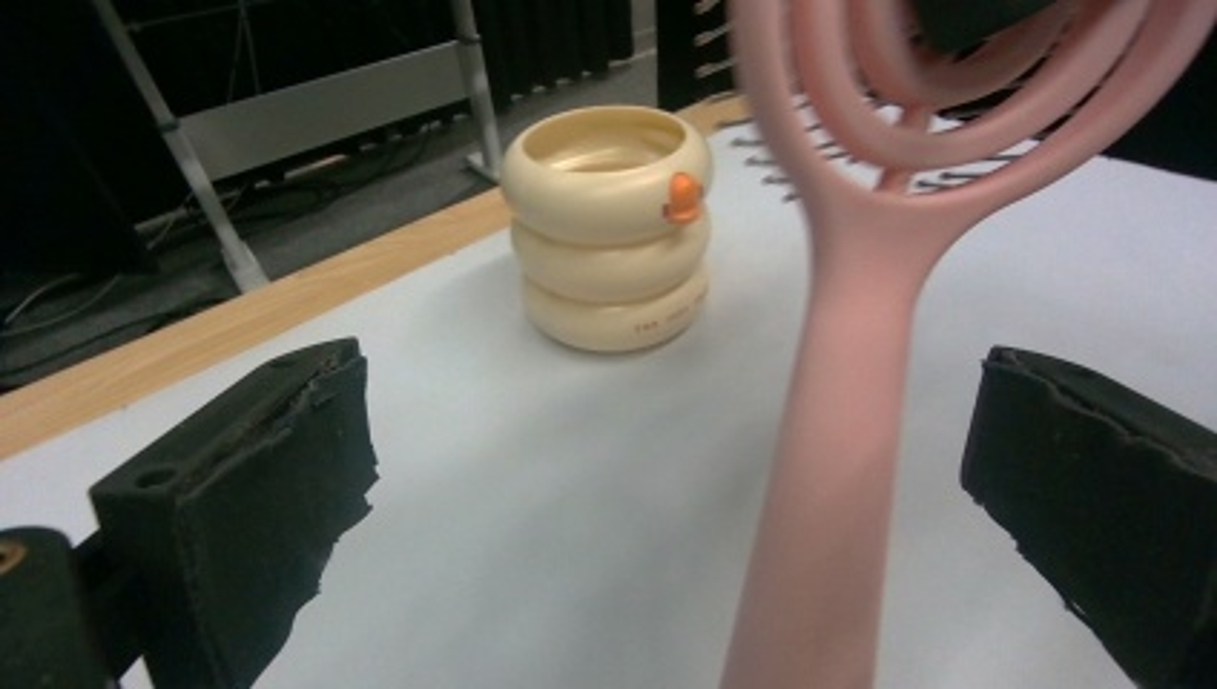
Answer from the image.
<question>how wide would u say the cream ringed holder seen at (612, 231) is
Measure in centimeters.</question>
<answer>I'd say 9.7 cm.</answer>
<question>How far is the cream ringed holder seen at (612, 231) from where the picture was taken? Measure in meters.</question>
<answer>I'd estimate 0.274 m.</answer>
